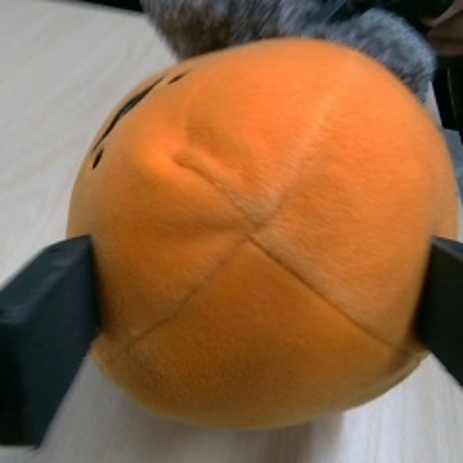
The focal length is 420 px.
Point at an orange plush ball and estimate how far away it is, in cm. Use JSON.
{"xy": [263, 240], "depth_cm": 8.3}
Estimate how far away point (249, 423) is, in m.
0.09
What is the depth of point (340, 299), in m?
0.09
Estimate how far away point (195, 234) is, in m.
0.08
